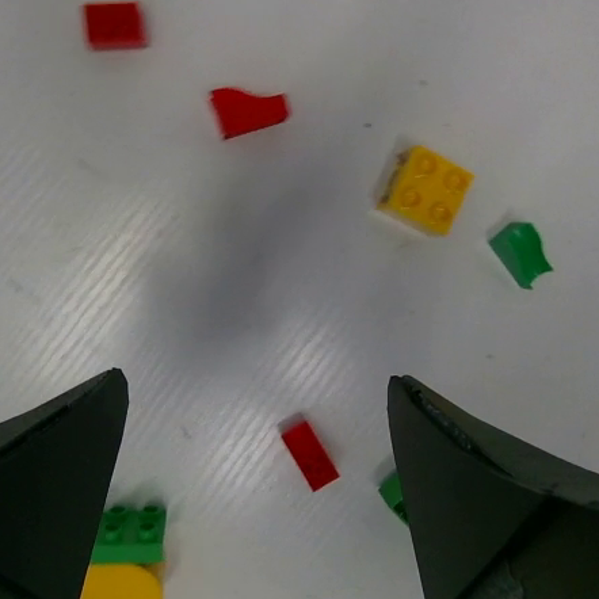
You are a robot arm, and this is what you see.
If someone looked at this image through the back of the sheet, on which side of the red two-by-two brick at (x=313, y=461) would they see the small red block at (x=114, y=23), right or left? Right
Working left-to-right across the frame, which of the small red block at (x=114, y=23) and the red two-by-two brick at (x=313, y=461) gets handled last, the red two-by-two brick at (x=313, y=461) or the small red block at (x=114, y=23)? The red two-by-two brick
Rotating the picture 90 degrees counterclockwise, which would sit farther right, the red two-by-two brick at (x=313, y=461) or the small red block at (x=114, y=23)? The red two-by-two brick
